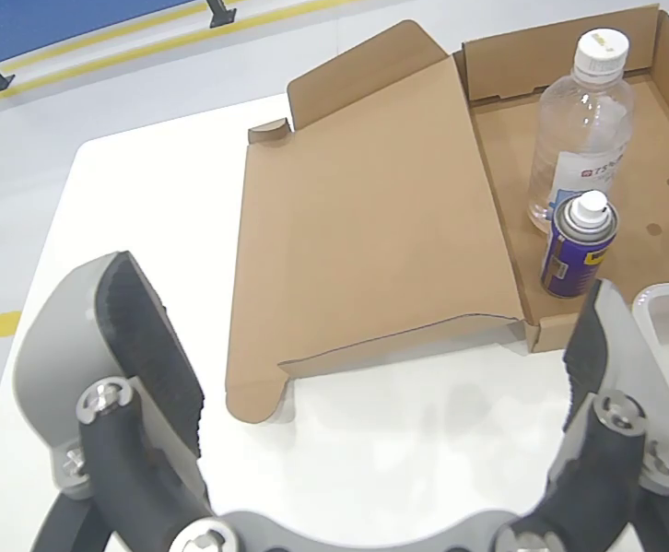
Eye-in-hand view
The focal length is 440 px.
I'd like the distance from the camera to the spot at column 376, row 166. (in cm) approximately 44.3 centimeters
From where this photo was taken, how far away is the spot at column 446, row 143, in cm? approximately 40.6 centimeters
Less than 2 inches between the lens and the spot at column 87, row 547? no
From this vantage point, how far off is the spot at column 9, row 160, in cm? approximately 221.8 centimeters
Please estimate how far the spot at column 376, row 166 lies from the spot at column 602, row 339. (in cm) approximately 36.7 centimeters
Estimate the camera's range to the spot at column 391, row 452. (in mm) approximately 356 millimeters
